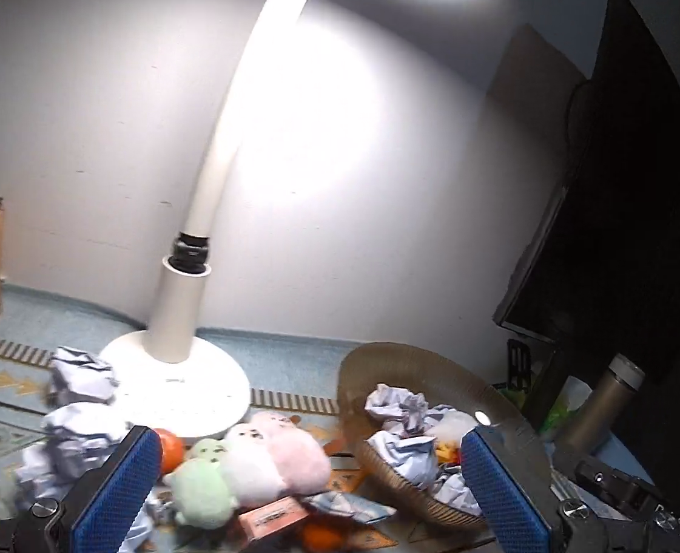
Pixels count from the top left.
Operator: What's farther from the viewpoint: pixel (232, 376) or pixel (34, 375)?
A: pixel (34, 375)
B: pixel (232, 376)
Robot: B
Operator: What's farther from the viewpoint: pixel (309, 170) or pixel (213, 144)?
A: pixel (213, 144)
B: pixel (309, 170)
Robot: B
Operator: distance from camera to pixel (23, 157)?
A: 0.429 m
B: 0.280 m
Robot: B
Operator: Depth reading at pixel (329, 441)?
A: 0.241 m
B: 0.162 m
C: 0.359 m
Robot: C
Operator: Depth of pixel (241, 153) from the viewer?
A: 0.227 m
B: 0.366 m
C: 0.591 m
D: 0.952 m
Robot: B
Operator: Please estimate how far pixel (329, 441) lies from pixel (309, 170).
A: 0.181 m
B: 0.289 m
Robot: B
Operator: How far is it from pixel (232, 376) over to pixel (213, 144)?
A: 0.230 m
B: 0.439 m
Robot: A
